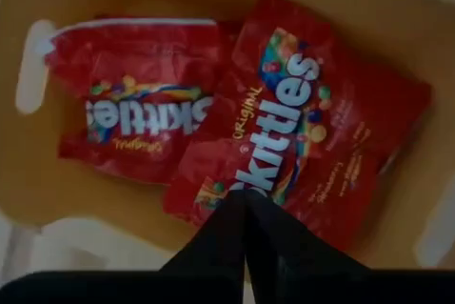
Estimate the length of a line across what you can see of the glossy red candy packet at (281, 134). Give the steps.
Real size ~ 6.6 cm
Opposite edges: (215, 99), (374, 183)
Size in the image = sqrt((374 - 215)**2 + (183 - 99)**2) = 180 px
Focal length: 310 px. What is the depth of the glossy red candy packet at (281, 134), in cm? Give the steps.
Depth = focal length * real size / size in the image = 310 * 6.6 / 180 = 11.4 cm
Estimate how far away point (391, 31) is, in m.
0.120
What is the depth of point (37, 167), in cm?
11.6
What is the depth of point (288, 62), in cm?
10.7
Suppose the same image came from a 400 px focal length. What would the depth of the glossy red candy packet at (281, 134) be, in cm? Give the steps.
Depth = focal length * real size / size in the image = 400 * 6.6 / 180 = 14.7 cm
